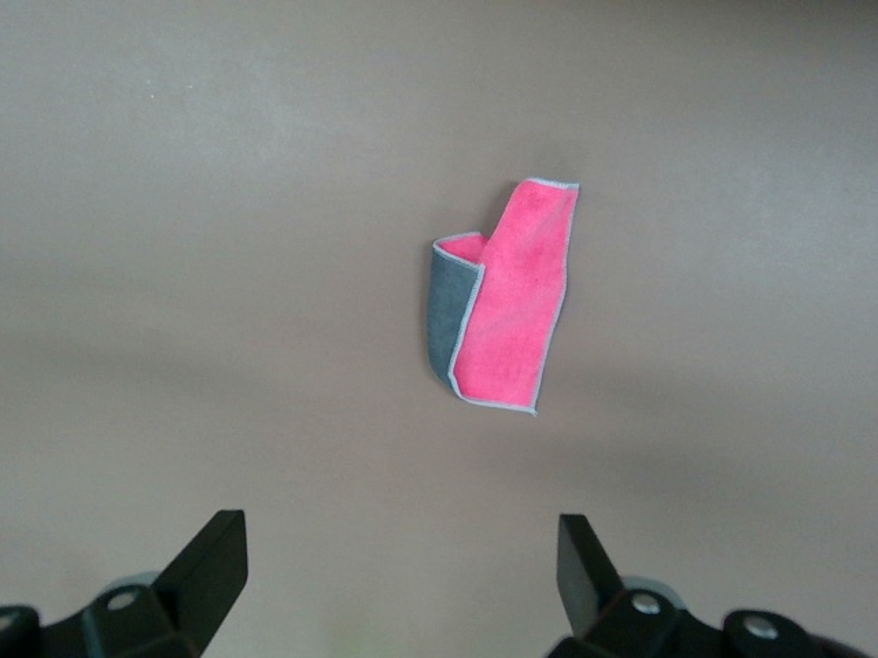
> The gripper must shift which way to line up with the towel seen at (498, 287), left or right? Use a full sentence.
To line up with the towel seen at (498, 287), the gripper must shift right.
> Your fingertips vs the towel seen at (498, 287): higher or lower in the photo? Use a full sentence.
The fingertips are lower in the photo.
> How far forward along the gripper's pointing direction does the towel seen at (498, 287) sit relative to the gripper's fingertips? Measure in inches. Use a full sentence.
The towel seen at (498, 287) lies ahead of the gripper tips, along the gripper axis, by 14 inches.
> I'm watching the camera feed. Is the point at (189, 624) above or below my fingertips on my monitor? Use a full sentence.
The point at (189, 624) appears below the fingertips in the 2D image.
